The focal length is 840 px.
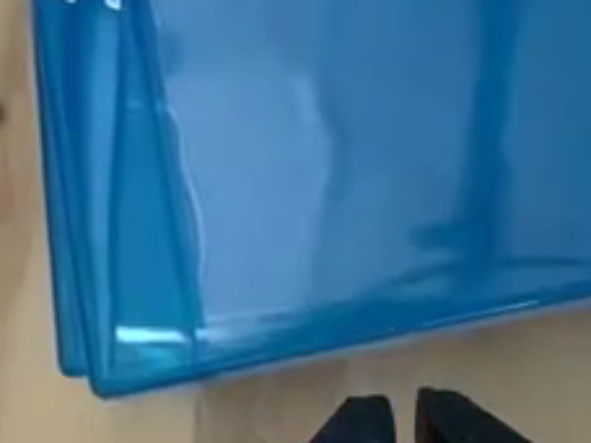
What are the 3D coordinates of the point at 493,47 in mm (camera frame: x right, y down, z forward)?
(35, -30, 148)

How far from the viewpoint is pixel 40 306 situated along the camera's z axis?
5.96 inches

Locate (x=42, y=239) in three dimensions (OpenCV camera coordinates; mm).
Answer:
(-46, 3, 154)

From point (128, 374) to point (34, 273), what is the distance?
0.100 feet

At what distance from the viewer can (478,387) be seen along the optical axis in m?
0.15

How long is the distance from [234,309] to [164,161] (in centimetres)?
2.9

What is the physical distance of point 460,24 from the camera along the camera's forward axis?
0.490 feet

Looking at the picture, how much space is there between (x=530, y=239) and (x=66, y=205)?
0.08 meters

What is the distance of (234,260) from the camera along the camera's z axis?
5.55 inches

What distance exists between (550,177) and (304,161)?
0.04 metres

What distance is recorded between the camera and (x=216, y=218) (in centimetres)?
14.3

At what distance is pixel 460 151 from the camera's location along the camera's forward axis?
0.14m

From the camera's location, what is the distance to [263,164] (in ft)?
0.48

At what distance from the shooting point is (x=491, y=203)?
0.460 ft

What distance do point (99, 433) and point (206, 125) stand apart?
5.7 centimetres

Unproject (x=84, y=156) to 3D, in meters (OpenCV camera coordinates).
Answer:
(-0.036, -0.011, 0.144)

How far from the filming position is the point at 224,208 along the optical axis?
0.471 feet

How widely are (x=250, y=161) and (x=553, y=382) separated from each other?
6.6cm
